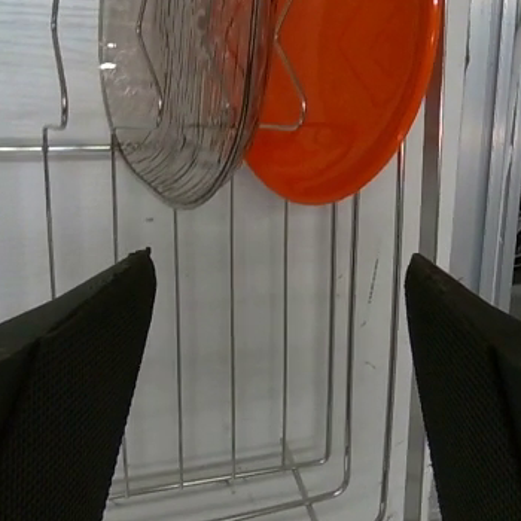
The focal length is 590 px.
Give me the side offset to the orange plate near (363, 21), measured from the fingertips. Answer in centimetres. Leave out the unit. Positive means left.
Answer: -2.9
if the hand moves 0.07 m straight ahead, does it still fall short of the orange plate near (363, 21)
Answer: Yes
